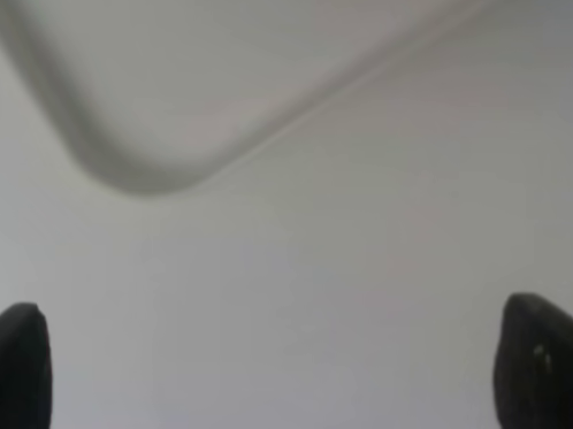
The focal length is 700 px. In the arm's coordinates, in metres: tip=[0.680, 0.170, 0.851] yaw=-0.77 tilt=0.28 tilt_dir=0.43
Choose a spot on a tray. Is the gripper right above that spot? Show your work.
Tray: pixel (209, 55)
Spot straight below the gripper: (222, 207)
Offset right in the image ≈ -0.004 m
Offset up in the image ≈ 0.048 m
Image right, in the arm's axes = (cos(yaw), sin(yaw)) = (cos(-0.77), sin(-0.77)) = (0.718, -0.696)
Image up, in the arm's axes = (-sin(yaw), cos(yaw)) = (0.696, 0.718)
Move = offset right × image right + offset up × image up = -0.004 × (0.718, -0.696) + 0.048 × (0.696, 0.718) = (0.031, 0.037) m
New position = tip + move = (0.680, 0.170) + (0.031, 0.037) = (0.711, 0.207) m
Distance to move = √(0.031² + 0.037²) = 0.048 m
Lined up (within 0.02 m)? 0.048 ≥ 0.02, so no
